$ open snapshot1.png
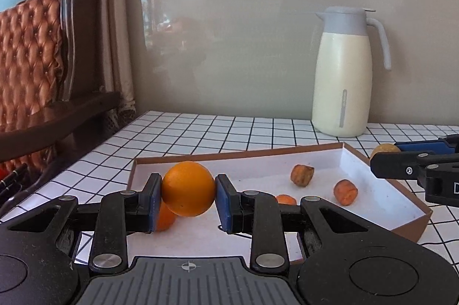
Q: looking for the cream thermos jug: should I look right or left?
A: right
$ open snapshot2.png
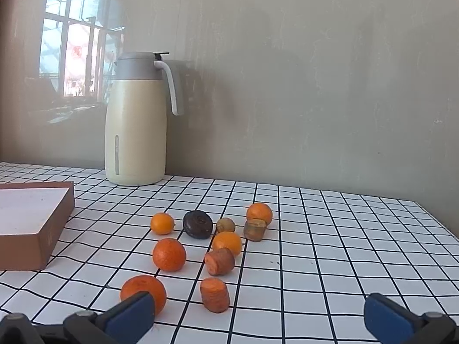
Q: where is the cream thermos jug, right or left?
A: left
